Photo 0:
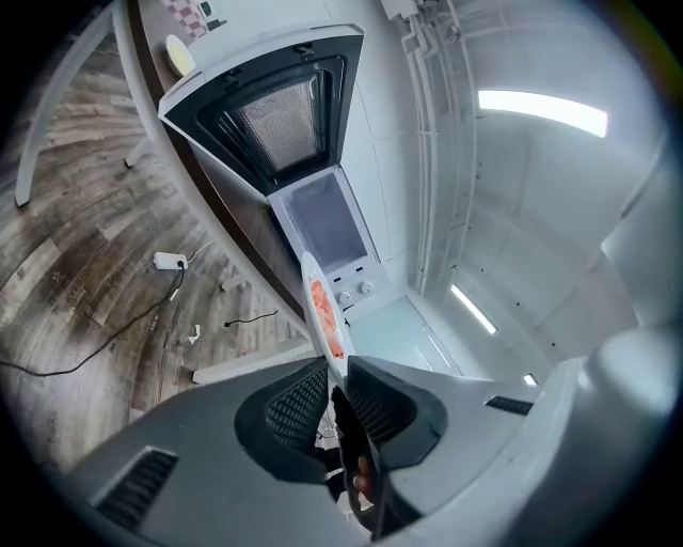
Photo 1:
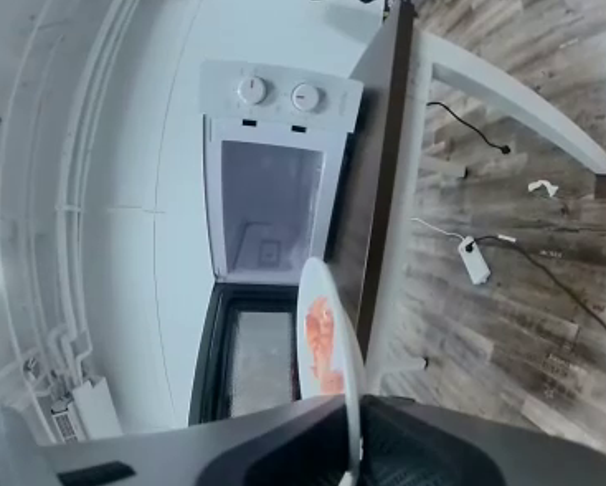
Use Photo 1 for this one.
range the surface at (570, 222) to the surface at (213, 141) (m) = 0.97
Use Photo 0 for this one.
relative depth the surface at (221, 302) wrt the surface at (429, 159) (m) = -0.92
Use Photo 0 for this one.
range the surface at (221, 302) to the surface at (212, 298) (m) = 0.08
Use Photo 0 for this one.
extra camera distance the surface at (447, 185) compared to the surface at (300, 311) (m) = 1.91
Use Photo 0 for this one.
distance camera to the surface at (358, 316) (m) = 3.98
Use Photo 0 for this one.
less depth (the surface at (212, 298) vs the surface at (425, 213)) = surface at (212, 298)
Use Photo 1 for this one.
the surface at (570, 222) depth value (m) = 0.50
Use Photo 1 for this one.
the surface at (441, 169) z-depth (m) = 1.04
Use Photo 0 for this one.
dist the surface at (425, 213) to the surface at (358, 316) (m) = 2.79
